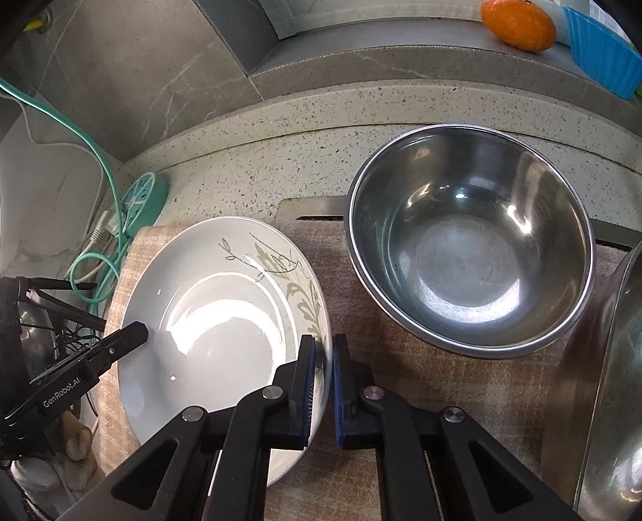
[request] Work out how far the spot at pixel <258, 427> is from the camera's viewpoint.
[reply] Approximately 58 mm
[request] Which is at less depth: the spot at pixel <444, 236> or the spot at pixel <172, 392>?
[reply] The spot at pixel <444, 236>
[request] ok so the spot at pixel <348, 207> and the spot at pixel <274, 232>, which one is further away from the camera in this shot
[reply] The spot at pixel <274, 232>
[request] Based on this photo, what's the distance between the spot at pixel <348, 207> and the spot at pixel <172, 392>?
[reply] Approximately 179 mm
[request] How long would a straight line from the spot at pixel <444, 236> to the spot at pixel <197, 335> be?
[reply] Approximately 175 mm
